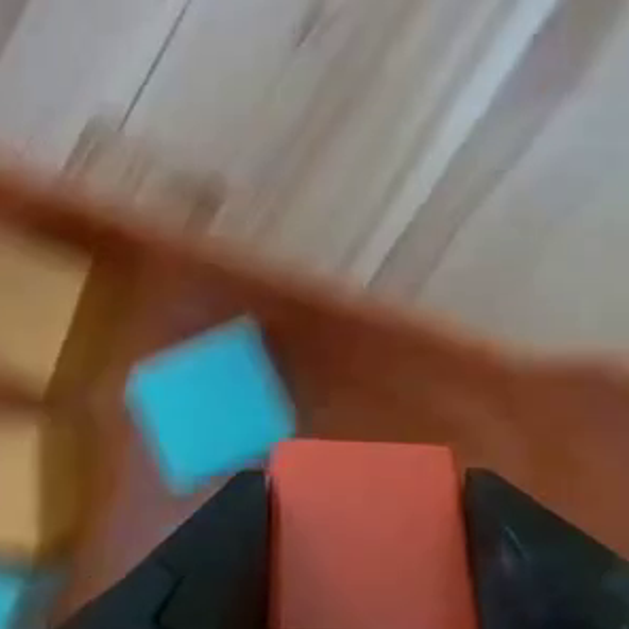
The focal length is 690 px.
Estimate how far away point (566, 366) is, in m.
0.185
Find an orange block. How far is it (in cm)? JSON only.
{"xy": [372, 604], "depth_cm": 9.2}
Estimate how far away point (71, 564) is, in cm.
18.9
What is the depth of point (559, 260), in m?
0.184
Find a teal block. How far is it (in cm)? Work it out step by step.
Location: (207, 400)
Edge pixels: (145, 434), (276, 377)
Apparent size = sqrt((276 - 145)^2 + (434 - 377)^2) = 143 px
Physical size ≈ 3.3 cm
Distance = focal length * physical size / apparent size = 690 * 3.3 / 143 = 15.9 cm
